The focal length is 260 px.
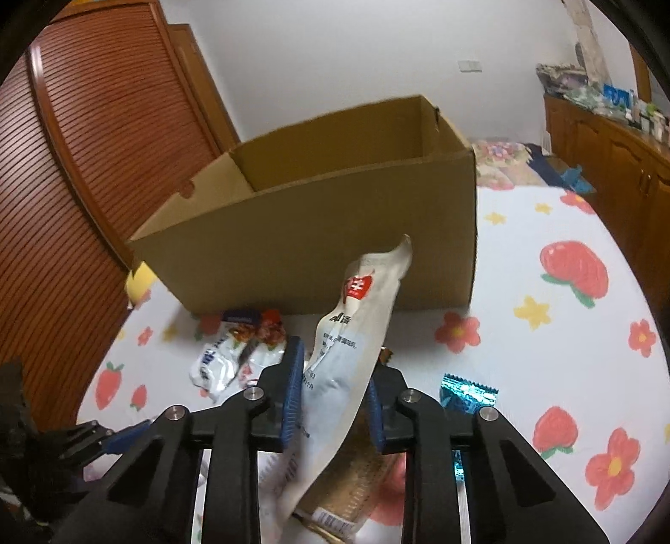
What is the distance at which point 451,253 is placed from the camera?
0.469 feet

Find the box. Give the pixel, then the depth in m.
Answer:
[337,233], 0.150 m

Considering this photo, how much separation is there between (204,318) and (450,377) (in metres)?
0.244

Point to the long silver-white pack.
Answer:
(354, 357)

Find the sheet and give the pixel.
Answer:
(571, 357)

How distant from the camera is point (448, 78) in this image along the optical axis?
126.6 centimetres

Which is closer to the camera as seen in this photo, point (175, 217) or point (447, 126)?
point (447, 126)

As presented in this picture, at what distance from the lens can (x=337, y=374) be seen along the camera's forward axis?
0.090 m

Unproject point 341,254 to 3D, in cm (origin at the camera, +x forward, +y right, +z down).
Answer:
(16.1, 0.4, -1.1)

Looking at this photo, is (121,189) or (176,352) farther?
(121,189)

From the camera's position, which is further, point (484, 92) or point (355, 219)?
point (484, 92)

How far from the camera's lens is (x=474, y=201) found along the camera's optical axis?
115 mm

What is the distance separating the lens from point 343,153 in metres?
0.336

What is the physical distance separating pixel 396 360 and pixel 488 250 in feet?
0.425

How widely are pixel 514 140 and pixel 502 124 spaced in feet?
0.525

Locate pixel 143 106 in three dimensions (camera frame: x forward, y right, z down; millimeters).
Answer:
(648, -725, -638)

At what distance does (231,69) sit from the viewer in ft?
4.681

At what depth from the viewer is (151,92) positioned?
66.5cm

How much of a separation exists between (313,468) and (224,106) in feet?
7.344

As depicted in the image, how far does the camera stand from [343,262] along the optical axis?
166mm
